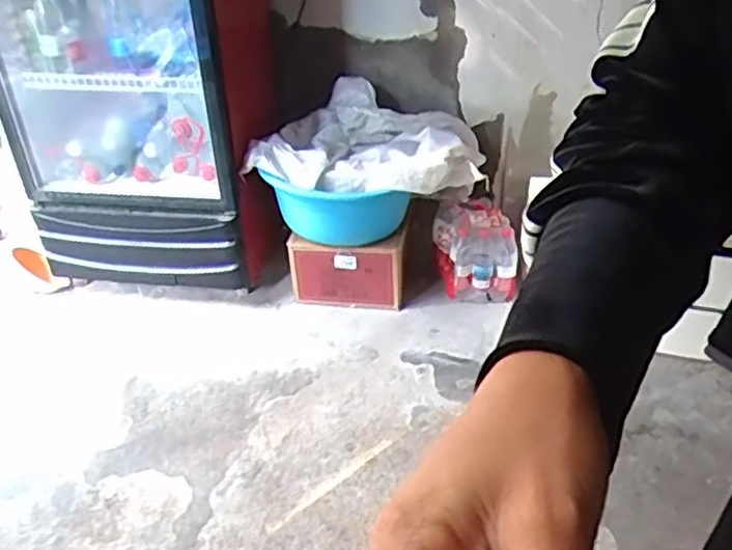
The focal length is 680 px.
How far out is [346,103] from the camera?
1.698m

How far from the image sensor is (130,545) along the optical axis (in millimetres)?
1267

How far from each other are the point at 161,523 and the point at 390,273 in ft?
2.548

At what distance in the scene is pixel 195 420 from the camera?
5.033 feet

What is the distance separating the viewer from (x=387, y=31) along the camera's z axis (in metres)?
1.623

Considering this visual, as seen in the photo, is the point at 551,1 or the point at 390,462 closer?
the point at 390,462

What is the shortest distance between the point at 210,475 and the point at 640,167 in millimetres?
1264

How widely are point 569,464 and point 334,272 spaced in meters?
1.571

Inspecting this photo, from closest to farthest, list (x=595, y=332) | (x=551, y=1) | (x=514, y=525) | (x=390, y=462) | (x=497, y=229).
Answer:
(x=514, y=525), (x=595, y=332), (x=390, y=462), (x=551, y=1), (x=497, y=229)

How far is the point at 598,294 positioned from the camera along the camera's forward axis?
0.253 m

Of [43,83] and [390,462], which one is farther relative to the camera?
[43,83]

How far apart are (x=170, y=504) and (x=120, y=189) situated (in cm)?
85.6

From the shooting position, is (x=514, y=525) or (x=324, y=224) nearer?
(x=514, y=525)

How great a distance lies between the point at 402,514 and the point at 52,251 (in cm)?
186.3

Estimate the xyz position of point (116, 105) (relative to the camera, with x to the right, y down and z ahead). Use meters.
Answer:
(-0.617, -0.420, 1.683)

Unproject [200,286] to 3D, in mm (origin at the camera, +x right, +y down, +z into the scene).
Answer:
(-458, 33, 1883)

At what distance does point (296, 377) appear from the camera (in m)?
1.635

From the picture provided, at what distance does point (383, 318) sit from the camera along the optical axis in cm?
179.6

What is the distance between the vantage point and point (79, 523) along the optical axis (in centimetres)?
131.5

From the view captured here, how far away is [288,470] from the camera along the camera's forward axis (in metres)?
1.411

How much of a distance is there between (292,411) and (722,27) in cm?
138.1

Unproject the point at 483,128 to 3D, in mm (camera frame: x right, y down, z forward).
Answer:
(304, -380, 1759)

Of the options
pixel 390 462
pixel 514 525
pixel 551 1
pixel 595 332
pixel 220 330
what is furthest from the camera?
pixel 220 330
